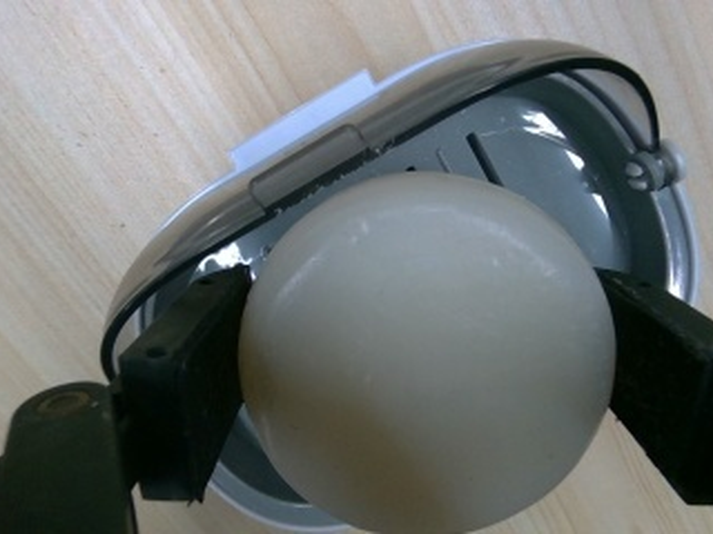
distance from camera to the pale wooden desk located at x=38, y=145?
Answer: Roughly 0.141 m from the viewpoint.
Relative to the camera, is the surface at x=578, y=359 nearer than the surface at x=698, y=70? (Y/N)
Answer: Y
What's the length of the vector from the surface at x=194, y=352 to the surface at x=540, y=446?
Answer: It's about 0.057 m.
